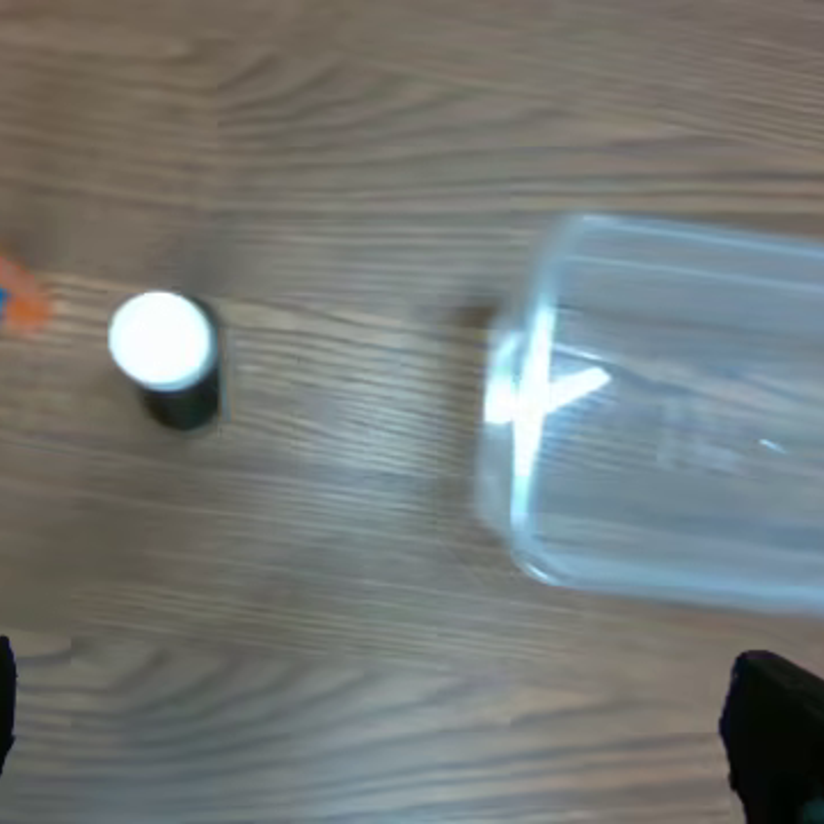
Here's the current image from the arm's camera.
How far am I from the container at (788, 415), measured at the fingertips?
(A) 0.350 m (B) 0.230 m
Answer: A
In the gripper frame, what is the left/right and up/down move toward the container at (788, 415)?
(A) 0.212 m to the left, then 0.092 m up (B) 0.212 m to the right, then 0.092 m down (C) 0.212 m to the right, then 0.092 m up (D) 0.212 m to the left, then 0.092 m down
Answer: B
